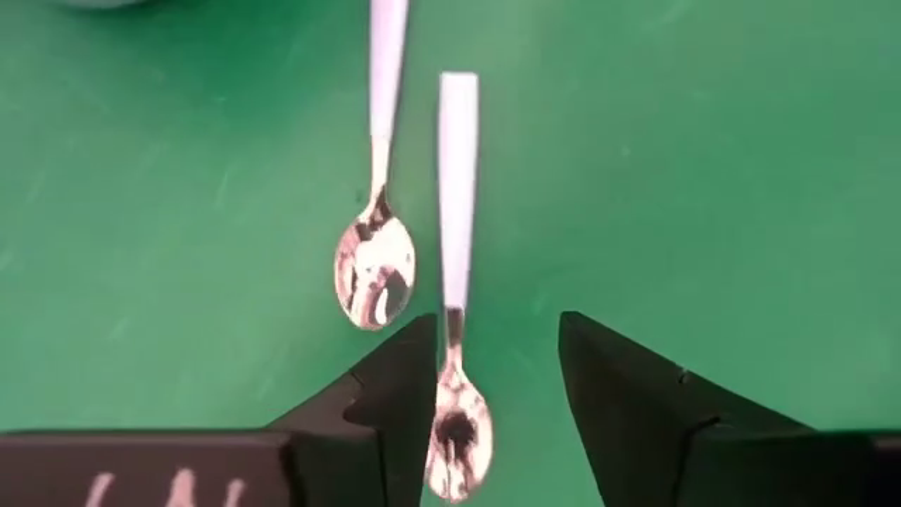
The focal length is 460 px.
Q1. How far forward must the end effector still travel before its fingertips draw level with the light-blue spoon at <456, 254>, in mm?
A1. Approx. 68mm

